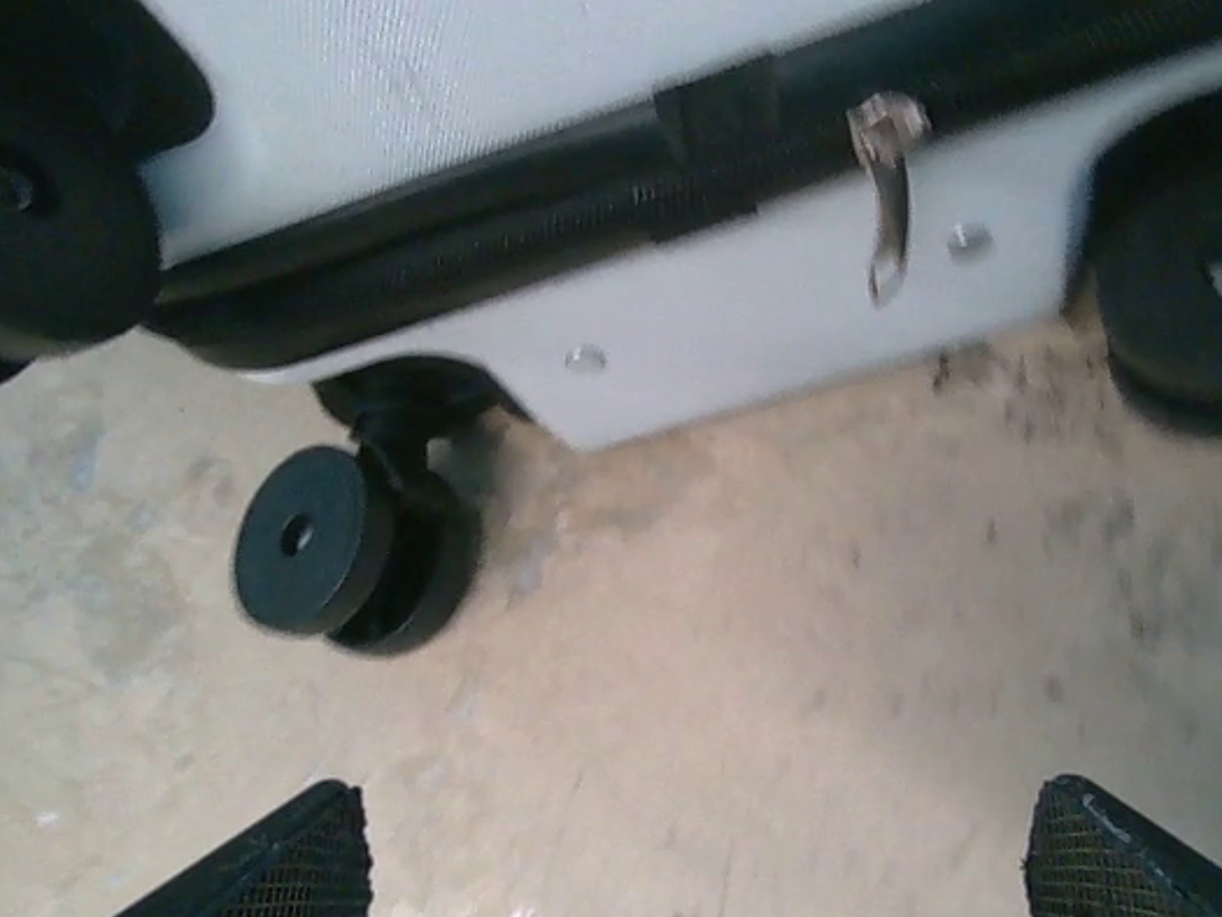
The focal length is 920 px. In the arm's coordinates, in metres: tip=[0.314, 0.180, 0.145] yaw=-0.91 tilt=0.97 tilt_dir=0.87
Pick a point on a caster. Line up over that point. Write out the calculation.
Caster: at (324, 545)
Going straight down, the gripper lands at: (875, 899)
Gap right in the image ~ -0.139 m
Gap up in the image ~ 0.092 m
Image right, in the arm's axes = (cos(yaw), sin(yaw)) = (cos(-0.91), sin(-0.91)) = (0.614, -0.790)
Image up, in the arm's axes = (-sin(yaw), cos(yaw)) = (0.790, 0.614)
Move = gap right * image right + gap up * image up = -0.139 * (0.614, -0.790) + 0.092 * (0.790, 0.614) = (-0.013, 0.166) m
New position = tip + move = (0.314, 0.180) + (-0.013, 0.166) = (0.301, 0.346) m
Length of the move = sqrt((-0.013)**2 + 0.166**2) = 0.167 m
Lined up already (within 0.02 m)? 0.167 >= 0.02, so no
